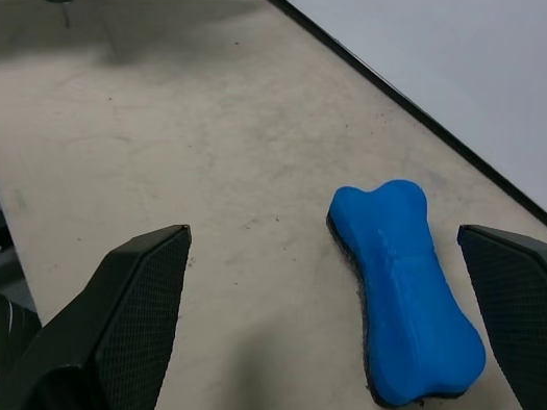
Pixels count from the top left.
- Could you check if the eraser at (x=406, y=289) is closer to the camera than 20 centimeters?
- yes
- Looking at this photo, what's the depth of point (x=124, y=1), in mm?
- The depth is 261 millimeters.
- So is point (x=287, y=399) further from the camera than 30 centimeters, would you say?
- no
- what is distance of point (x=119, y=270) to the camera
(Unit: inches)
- Roughly 2.9 inches.
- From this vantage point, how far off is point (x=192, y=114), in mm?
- About 202 millimeters.
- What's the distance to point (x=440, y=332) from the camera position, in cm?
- Point (x=440, y=332) sits about 12.5 centimeters away.
